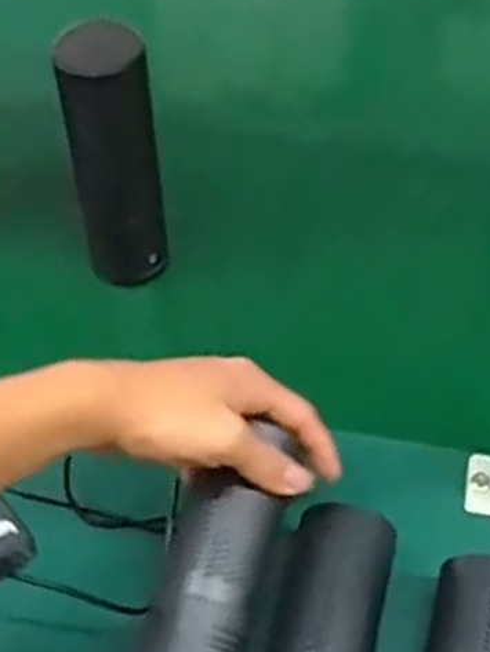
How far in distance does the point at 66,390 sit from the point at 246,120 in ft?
6.271

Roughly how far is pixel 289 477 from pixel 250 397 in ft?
0.146

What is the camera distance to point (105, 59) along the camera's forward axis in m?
0.578

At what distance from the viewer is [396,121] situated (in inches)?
84.72

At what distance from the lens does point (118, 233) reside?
0.676 m

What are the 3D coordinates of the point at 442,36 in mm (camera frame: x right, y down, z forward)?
(378, -544, 2021)

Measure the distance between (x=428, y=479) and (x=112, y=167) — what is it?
27.7 centimetres

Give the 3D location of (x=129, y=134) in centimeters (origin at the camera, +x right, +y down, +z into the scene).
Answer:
(-7.2, -11.5, 63.1)

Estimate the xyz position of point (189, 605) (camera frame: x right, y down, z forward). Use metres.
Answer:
(-0.027, 0.139, 0.472)

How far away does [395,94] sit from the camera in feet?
6.985

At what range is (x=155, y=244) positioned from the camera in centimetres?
68.9

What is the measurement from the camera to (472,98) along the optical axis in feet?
6.819

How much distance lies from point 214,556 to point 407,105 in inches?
70.16

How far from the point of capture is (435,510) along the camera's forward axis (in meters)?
0.568

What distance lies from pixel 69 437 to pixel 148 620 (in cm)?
11.7

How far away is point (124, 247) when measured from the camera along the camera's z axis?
0.684 meters

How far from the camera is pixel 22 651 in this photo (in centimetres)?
52.1

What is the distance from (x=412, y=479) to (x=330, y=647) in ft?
0.459
